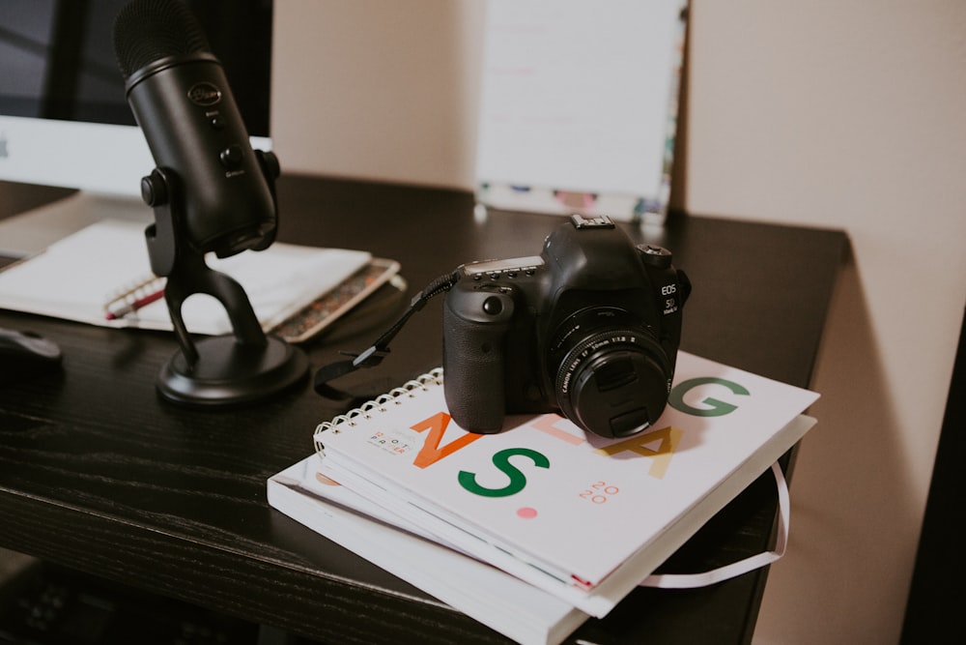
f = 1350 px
Q: How broad is the camera lens? A rough figure will do.
A: 75 mm
Q: Actual length of the microphone stand, please. A rough figure will do.
A: 165 mm
Q: Between the camera lens and the microphone stand, which is at greater depth?
A: the microphone stand
